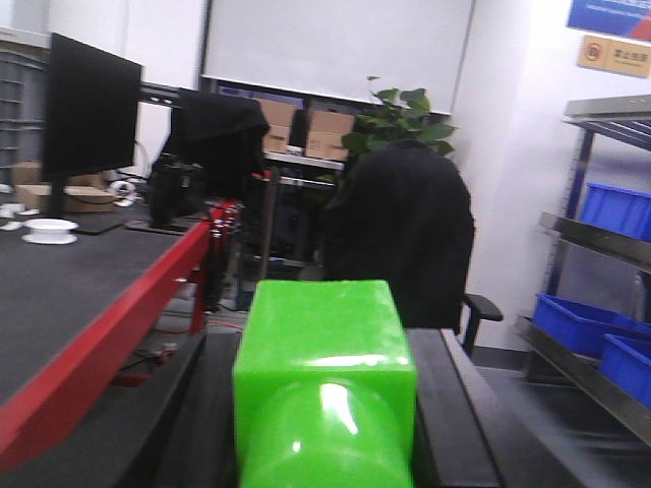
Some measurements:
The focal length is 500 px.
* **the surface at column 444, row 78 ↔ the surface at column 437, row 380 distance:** 326 centimeters
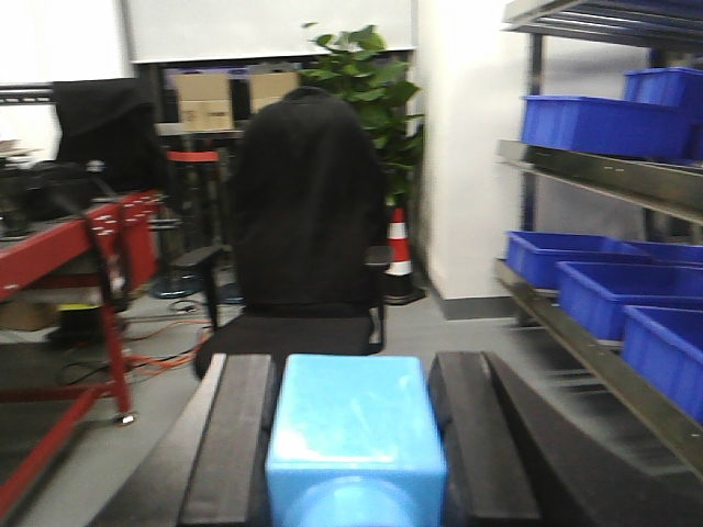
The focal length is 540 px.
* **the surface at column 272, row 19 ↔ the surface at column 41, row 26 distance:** 120 centimeters
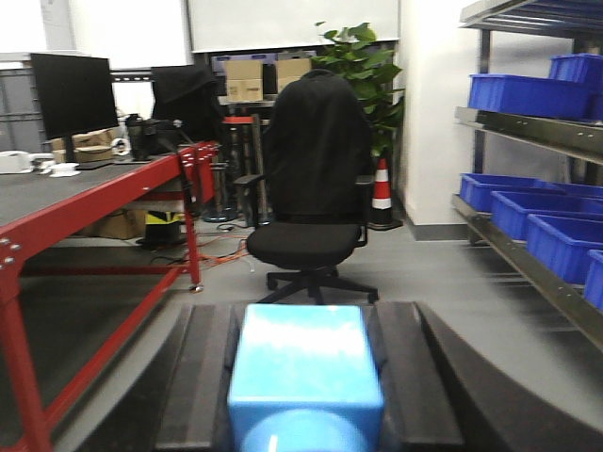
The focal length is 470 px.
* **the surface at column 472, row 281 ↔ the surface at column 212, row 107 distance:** 167 centimeters
